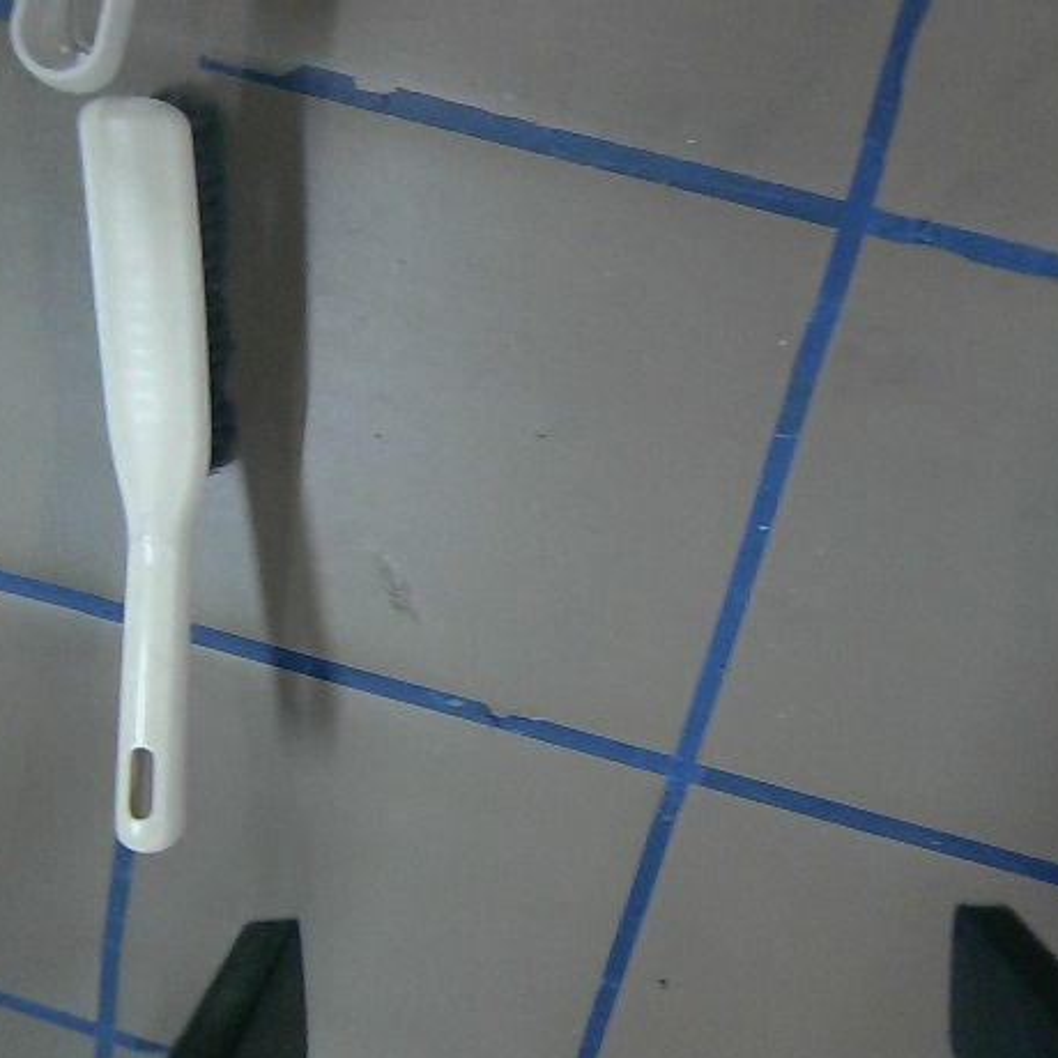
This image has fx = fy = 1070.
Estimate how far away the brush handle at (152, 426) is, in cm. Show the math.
Actual span ≈ 26.9 cm
Edge pixels: (135, 100), (174, 837)
Apparent span = √((174 - 135)² + (837 - 100)²) = 738 px
Depth = focal length × actual span / apparent span = 1070 × 26.9 / 738 = 39.0 cm
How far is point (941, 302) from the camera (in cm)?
37.2
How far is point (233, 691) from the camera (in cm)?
49.1
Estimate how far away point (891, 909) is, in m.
0.460
